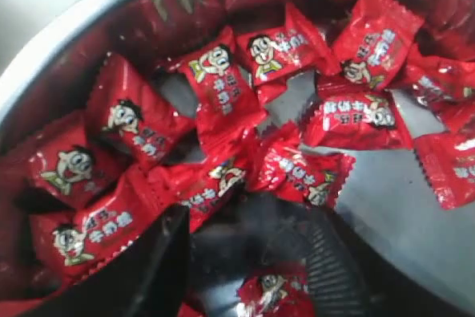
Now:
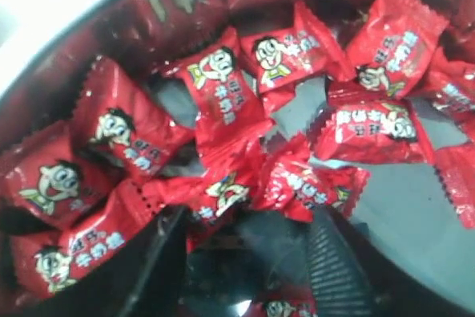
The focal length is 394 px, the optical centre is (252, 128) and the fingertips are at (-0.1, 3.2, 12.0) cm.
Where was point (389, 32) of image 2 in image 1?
[370, 30]
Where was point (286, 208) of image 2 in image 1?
[278, 190]
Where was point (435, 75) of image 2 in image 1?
[411, 68]
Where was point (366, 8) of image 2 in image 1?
[350, 9]
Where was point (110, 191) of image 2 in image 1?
[120, 175]
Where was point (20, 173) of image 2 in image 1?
[41, 157]
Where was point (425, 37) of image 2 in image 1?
[402, 34]
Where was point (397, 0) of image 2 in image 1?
[376, 1]
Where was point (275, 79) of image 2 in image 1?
[268, 73]
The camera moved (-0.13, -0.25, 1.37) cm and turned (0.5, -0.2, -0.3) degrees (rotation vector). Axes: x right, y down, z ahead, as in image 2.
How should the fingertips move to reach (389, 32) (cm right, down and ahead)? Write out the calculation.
Same point in image 1: (370, 30)
Lens distortion: small
With the camera's turn undone = (370, 30) rotated by (-0.5, 0.2, 0.3) degrees = (372, 34)
Disparity in x = 372 - 389 = -17 px
Pixels from centre = 372 - 252 = 120 px
Depth = (focal length · move right - pixels from centre · move ahead) / disparity = (394 · (-0.13) - 120 · 1.37) / (-17) = (-51.22 - 164.4) / (-17) = -215.62 / (-17) = 12.7 cm
Right of the camera = (x - centre x) · depth / focal length = (389 - 252) · 12.7 / 394 = 4.4 cm
Down from the camera = (y - centre y) · depth / focal length = (32 - 128) · 12.7 / 394 = -3.1 cm
Offset = (right, down, depth) - fingertips = (4.4, -3.1, 12.7) - (-0.1, 3.2, 12.0) = (4.5, -6.3, 0.7) cm
Would closing now pinch that exact spot? no
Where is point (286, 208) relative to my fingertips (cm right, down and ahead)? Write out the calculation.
Same point in image 1: (278, 190)
Lens distortion: small
With the camera's turn undone = (278, 190) rotated by (-0.5, 0.2, 0.3) degrees = (279, 194)
Disparity in y = 194 - 208 = -14 px
Pixels from centre = 194 - 128 = 66 px
Depth = (focal length · move down - pixels from centre · move ahead) / disparity = (394 · (-0.25) - 66 · 1.37) / (-14) = (-98.5 - 90.42) / (-14) = -188.92 / (-14) = 13.5 cm
Right of the camera = (x - centre x) · depth / focal length = (286 - 252) · 13.5 / 394 = 1.2 cm
Down from the camera = (y - centre y) · depth / focal length = (208 - 128) · 13.5 / 394 = 2.7 cm
Offset = (right, down, depth) - fingertips = (1.2, 2.7, 13.5) - (-0.1, 3.2, 12.0) = (1.3, -0.5, 1.5) cm
Would closing now pinch that exact spot? no
